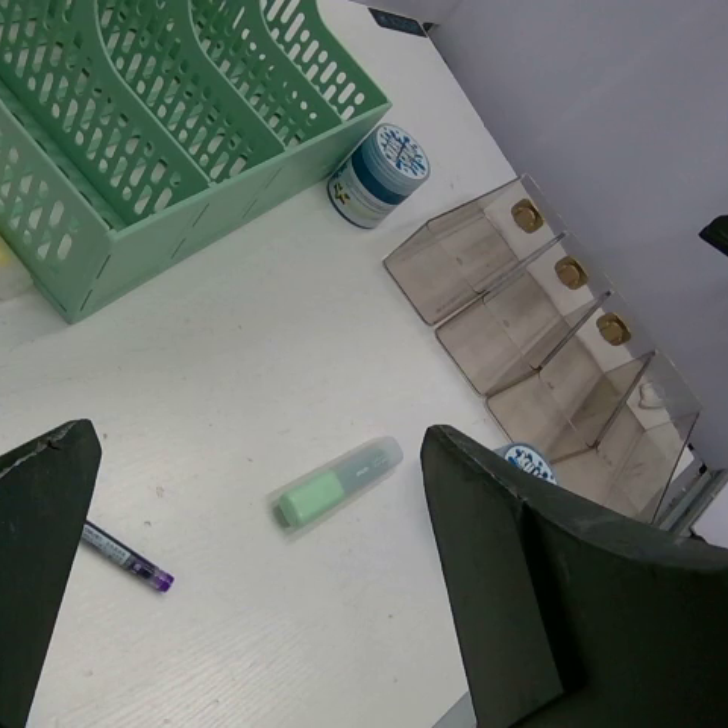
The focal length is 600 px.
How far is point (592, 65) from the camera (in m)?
0.763
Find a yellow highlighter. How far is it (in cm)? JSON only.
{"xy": [5, 276], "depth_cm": 34.7}
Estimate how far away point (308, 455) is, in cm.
41.3
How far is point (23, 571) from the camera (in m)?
0.110
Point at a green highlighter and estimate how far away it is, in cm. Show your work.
Position in the image: (314, 493)
Edges: (329, 463), (350, 497)
Apparent size = √((350 - 329)² + (497 - 463)²) = 40 px
True size ≈ 2.6 cm
Depth = focal length · true size / apparent size = 600 · 2.6 / 40 = 39.0 cm
